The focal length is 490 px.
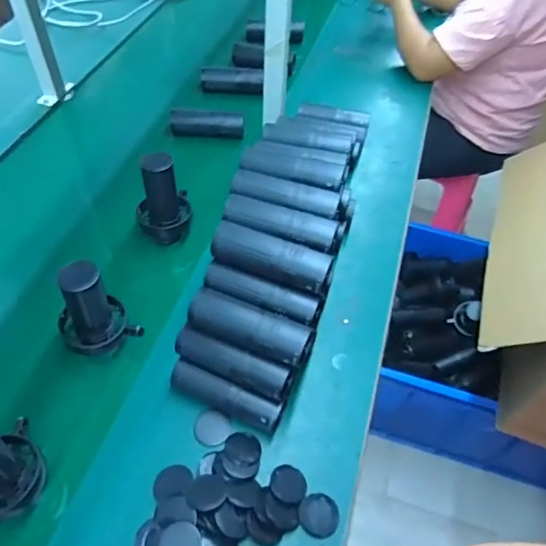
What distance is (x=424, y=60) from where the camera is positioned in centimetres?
125.4

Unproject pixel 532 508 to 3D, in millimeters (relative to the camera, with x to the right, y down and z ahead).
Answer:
(728, 661, 1370)

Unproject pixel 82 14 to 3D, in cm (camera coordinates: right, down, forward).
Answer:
(-57.3, -77.6, 146.5)

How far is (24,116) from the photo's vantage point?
1.232 m

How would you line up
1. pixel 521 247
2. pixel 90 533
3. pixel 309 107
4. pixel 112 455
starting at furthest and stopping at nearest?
pixel 309 107 > pixel 521 247 > pixel 112 455 > pixel 90 533

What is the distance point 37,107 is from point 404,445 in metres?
1.354

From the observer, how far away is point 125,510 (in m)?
0.612

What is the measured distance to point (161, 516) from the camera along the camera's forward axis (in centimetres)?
59.2

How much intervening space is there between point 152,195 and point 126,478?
0.448 meters

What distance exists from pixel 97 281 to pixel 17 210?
2.319 ft

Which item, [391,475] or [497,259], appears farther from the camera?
[391,475]

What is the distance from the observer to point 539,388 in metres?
0.958

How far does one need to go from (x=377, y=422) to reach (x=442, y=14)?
1.234 metres

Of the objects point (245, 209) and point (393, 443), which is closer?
point (245, 209)

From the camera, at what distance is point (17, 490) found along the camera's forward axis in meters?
0.591

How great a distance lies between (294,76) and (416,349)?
2.587 feet

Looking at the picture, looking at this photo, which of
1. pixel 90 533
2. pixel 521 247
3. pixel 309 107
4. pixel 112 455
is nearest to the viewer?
pixel 90 533

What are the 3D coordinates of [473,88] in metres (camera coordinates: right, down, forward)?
(0.548, -0.503, 1.333)

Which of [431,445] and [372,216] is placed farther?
[431,445]

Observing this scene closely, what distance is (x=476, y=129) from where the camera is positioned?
4.461 ft

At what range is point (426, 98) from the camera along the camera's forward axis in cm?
127.2

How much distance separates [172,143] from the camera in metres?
1.102

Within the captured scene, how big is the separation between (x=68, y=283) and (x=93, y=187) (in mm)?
766
